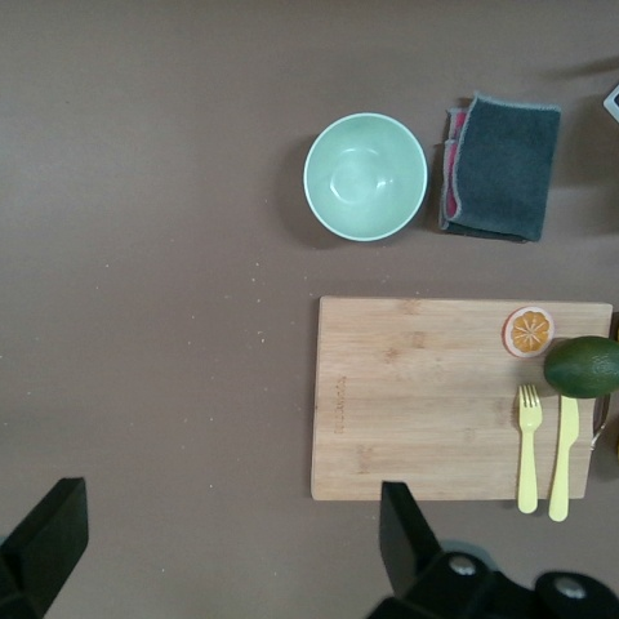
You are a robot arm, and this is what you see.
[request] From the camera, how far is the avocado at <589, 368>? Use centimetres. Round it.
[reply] 51 centimetres.
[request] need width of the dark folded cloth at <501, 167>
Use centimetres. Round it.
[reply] 12 centimetres.
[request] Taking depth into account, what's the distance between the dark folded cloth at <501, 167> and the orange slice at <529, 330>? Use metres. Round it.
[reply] 0.18 metres.
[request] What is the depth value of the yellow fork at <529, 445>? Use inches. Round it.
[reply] 23 inches.
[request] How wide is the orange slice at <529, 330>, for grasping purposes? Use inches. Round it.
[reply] 2 inches.
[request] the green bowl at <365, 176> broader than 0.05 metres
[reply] Yes.
